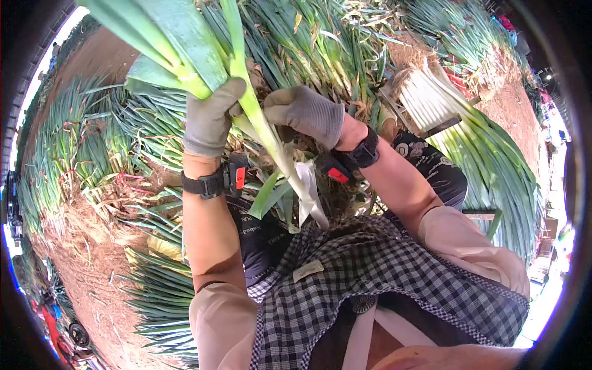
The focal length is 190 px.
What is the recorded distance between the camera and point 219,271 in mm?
282

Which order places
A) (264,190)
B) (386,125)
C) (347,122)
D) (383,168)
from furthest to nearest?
(386,125) → (264,190) → (383,168) → (347,122)

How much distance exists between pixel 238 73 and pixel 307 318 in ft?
0.98

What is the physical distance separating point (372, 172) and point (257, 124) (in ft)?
0.60

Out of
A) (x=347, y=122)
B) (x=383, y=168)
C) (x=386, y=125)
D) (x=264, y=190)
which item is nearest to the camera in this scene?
(x=347, y=122)

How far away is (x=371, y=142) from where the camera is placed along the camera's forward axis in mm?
243

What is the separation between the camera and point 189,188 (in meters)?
0.25

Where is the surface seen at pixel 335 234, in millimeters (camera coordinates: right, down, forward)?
(105, 116, 423)

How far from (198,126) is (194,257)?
0.660 ft

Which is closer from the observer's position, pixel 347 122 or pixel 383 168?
pixel 347 122

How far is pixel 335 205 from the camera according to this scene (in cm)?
64.2

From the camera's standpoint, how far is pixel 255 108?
22.8 cm

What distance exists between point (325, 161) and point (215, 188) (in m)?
0.17

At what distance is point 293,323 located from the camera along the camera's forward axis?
0.572 feet

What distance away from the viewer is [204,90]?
0.19m

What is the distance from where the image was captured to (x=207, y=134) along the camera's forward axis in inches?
8.35

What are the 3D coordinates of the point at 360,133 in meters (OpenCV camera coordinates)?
(0.093, -0.068, 0.234)

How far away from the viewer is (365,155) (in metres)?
0.25

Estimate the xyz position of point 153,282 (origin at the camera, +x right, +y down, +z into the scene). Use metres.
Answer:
(-0.730, 0.518, 0.707)

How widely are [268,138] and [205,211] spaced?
140mm

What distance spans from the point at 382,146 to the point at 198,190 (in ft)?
0.90

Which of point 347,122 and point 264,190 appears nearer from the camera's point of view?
point 347,122
